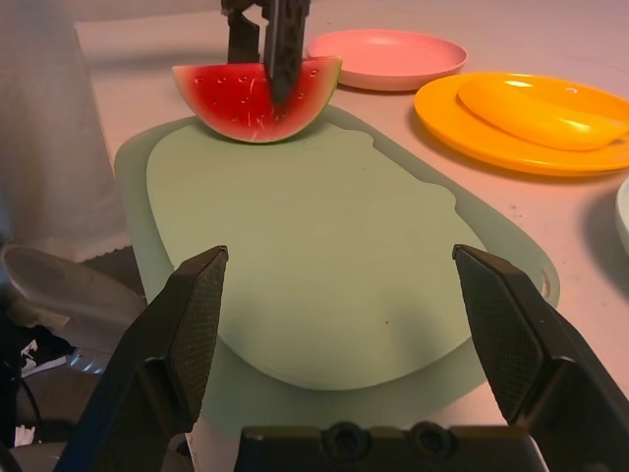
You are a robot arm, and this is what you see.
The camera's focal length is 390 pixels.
Question: How long would a straight line from the spot at pixel 241,270 to the spot at pixel 458,72 be, in m? Answer in a sentence.
Answer: The spot at pixel 241,270 and the spot at pixel 458,72 are 0.366 m apart.

Question: What is the distance between the camera and the spot at pixel 458,72, in m? Answer in a sentence.
Answer: The distance from the camera to the spot at pixel 458,72 comes out to 0.439 m.

Question: For the spot at pixel 199,35 and the spot at pixel 330,120, which is farther from the camera? Answer in a sentence.
Answer: Of the spot at pixel 199,35 and the spot at pixel 330,120, the camera is farther from the spot at pixel 199,35.

Question: Distance of the spot at pixel 297,74 from the lens, in m? Answer in a sentence.
Answer: From the lens, the spot at pixel 297,74 is about 0.306 m away.

Question: How distant is the spot at pixel 497,280 from the spot at pixel 297,74, in m? Answer in a sentence.
Answer: Measured in 3D, the distance from the spot at pixel 297,74 to the spot at pixel 497,280 is 0.256 m.

Question: Please estimate how far the spot at pixel 519,365 lies from the spot at pixel 330,120. Measure in m. Answer in a sentence.
Answer: The distance of the spot at pixel 519,365 from the spot at pixel 330,120 is about 0.310 m.

